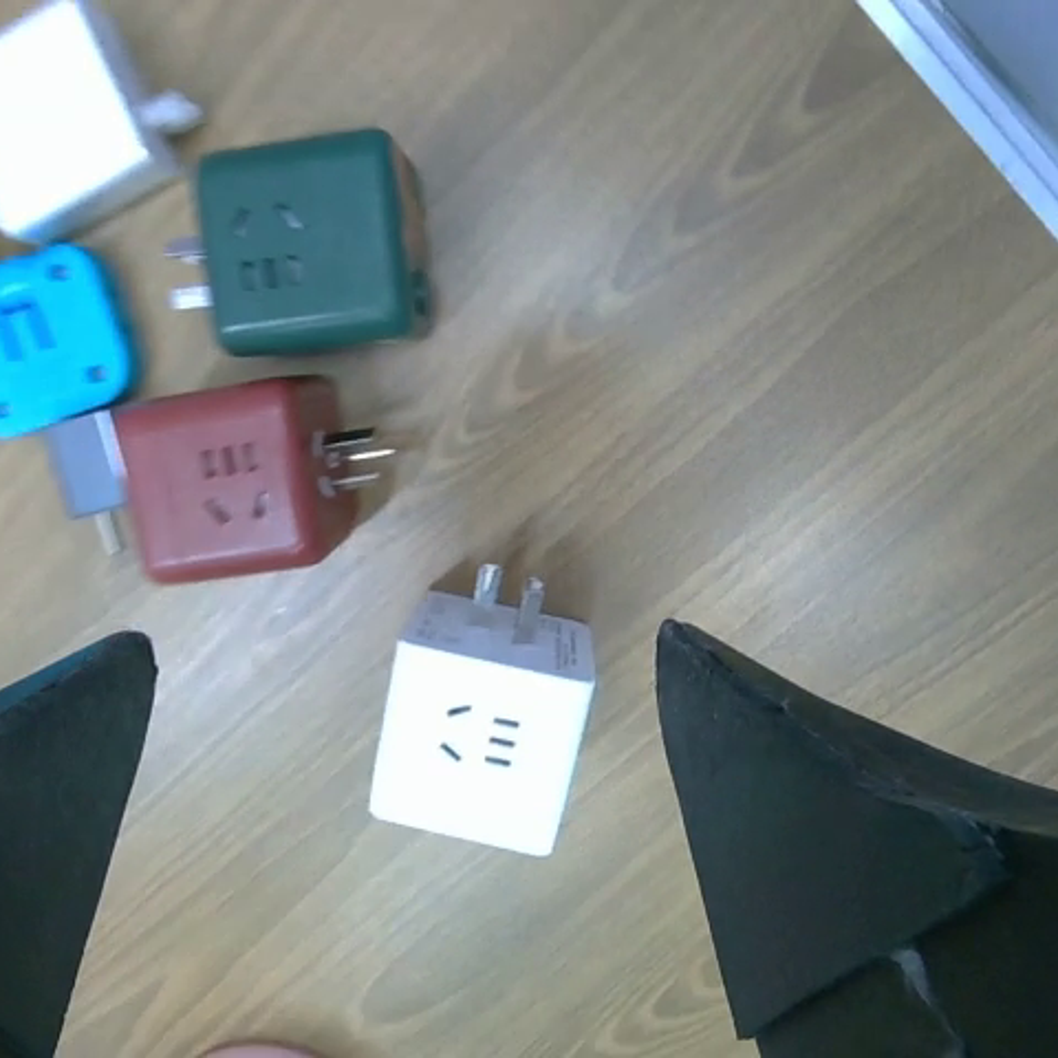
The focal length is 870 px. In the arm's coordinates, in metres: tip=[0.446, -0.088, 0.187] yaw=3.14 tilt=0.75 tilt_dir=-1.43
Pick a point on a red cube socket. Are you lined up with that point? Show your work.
Red cube socket: at (234, 474)
Where the gripper would land if it went straight down: (482, 525)
Gap right in the image ≈ -0.068 m
Gap up in the image ≈ 0.022 m
Image right, in the arm's axes = (cos(yaw), sin(yaw)) = (cos(3.14), sin(3.14)) = (-1.000, 0.002)
Image up, in the arm's axes = (-sin(yaw), cos(yaw)) = (-0.002, -1.000)
Move = gap right × image right + gap up × image up = -0.068 × (-1.000, 0.002) + 0.022 × (-0.002, -1.000) = (0.068, -0.022) m
New position = tip + move = (0.446, -0.088) + (0.068, -0.022) = (0.514, -0.110) m
Distance to move = √(0.068² + (-0.022)²) = 0.071 m
Lined up (within 0.02 m)? 0.071 ≥ 0.02, so no
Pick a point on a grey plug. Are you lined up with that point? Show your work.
Grey plug: at (87, 468)
Where the gripper would land if it went straight down: (482, 525)
Gap right in the image ≈ -0.132 m
Gap up in the image ≈ 0.023 m
Image right, in the arm's axes = (cos(yaw), sin(yaw)) = (cos(3.14), sin(3.14)) = (-1.000, 0.002)
Image up, in the arm's axes = (-sin(yaw), cos(yaw)) = (-0.002, -1.000)
Move = gap right × image right + gap up × image up = -0.132 × (-1.000, 0.002) + 0.023 × (-0.002, -1.000) = (0.132, -0.023) m
New position = tip + move = (0.446, -0.088) + (0.132, -0.023) = (0.578, -0.111) m
Distance to move = √(0.132² + (-0.023)²) = 0.134 m
Lined up (within 0.02 m)? 0.134 ≥ 0.02, so no
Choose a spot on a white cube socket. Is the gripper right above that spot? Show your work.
White cube socket: at (483, 728)
Where the gripper would land if it went straight down: (482, 525)
Gap right in the image ≈ 0.005 m
Gap up in the image ≈ -0.053 m
Image right, in the arm's axes = (cos(yaw), sin(yaw)) = (cos(3.14), sin(3.14)) = (-1.000, 0.002)
Image up, in the arm's axes = (-sin(yaw), cos(yaw)) = (-0.002, -1.000)
Move = gap right × image right + gap up × image up = 0.005 × (-1.000, 0.002) + (-0.053) × (-0.002, -1.000) = (-0.005, 0.053) m
New position = tip + move = (0.446, -0.088) + (-0.005, 0.053) = (0.441, -0.035) m
Distance to move = √((-0.005)² + 0.053²) = 0.053 m
Lined up (within 0.02 m)? 0.053 ≥ 0.02, so no
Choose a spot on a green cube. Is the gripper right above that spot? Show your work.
Green cube: at (307, 239)
Where the gripper would land if it went straight down: (482, 525)
Gap right in the image ≈ -0.043 m
Gap up in the image ≈ 0.088 m
Image right, in the arm's axes = (cos(yaw), sin(yaw)) = (cos(3.14), sin(3.14)) = (-1.000, 0.002)
Image up, in the arm's axes = (-sin(yaw), cos(yaw)) = (-0.002, -1.000)
Move = gap right × image right + gap up × image up = -0.043 × (-1.000, 0.002) + 0.088 × (-0.002, -1.000) = (0.043, -0.088) m
New position = tip + move = (0.446, -0.088) + (0.043, -0.088) = (0.489, -0.176) m
Distance to move = √(0.043² + (-0.088)²) = 0.098 m
Lined up (within 0.02 m)? 0.098 ≥ 0.02, so no
